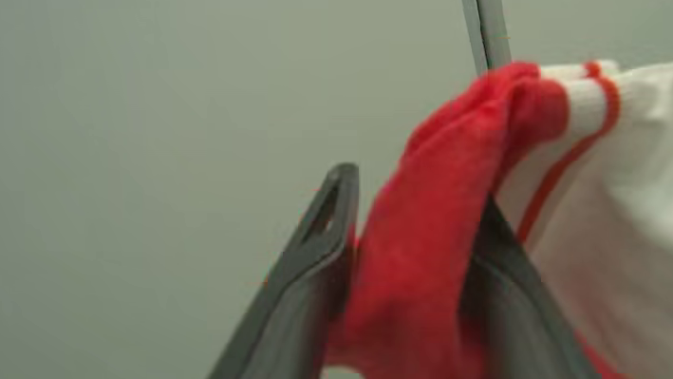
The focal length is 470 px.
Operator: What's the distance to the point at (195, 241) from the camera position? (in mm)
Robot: Close to 520 mm.
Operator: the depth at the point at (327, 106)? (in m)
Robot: Approximately 0.57 m.
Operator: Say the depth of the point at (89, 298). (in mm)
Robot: It's 478 mm away.
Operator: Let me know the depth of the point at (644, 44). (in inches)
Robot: 36 in or so.
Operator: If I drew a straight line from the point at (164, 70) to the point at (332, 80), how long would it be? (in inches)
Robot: Close to 8 in.
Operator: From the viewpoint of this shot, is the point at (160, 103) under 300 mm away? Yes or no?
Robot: No.
